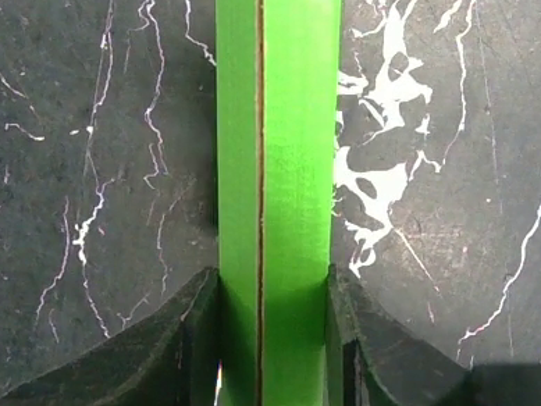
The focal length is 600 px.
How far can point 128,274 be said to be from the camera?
0.731 feet

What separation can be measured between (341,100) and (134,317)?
4.34 inches

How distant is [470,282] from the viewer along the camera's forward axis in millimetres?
222

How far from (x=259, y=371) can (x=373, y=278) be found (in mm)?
107

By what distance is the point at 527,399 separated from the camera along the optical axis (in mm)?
31

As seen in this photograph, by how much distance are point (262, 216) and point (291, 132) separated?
1.7 cm

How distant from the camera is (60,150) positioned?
21.0 cm

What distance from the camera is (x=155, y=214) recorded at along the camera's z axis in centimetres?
21.6

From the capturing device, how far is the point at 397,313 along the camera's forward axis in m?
0.225

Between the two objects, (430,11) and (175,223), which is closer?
(430,11)

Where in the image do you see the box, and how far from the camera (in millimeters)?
(278,106), 113 millimeters

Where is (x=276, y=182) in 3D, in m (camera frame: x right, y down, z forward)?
(0.001, -0.004, 0.116)

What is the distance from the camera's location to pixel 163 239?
0.219m

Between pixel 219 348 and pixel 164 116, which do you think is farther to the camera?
pixel 164 116

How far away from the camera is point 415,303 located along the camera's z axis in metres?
0.224

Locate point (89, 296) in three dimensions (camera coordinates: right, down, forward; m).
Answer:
(-0.066, 0.035, 0.226)

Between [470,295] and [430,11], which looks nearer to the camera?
[430,11]

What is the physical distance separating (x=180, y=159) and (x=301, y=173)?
101 mm
